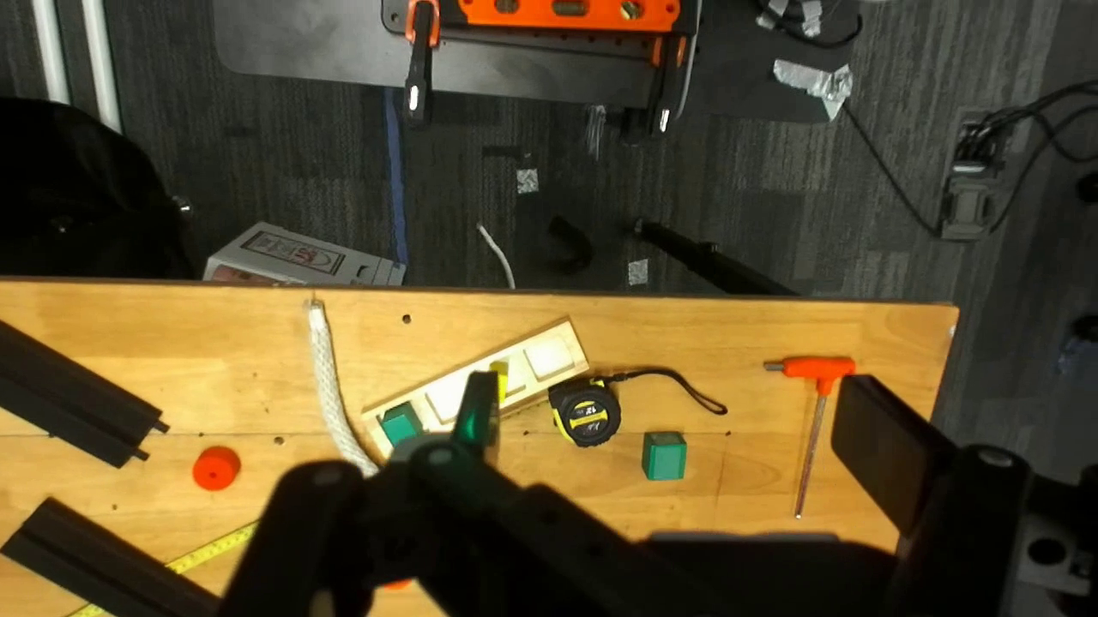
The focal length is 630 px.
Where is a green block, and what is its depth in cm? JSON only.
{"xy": [665, 444], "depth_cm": 63.0}
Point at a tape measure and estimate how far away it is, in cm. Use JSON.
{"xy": [230, 536], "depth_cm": 62.9}
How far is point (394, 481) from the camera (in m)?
0.115
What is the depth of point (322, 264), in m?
1.269
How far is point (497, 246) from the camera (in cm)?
149.4
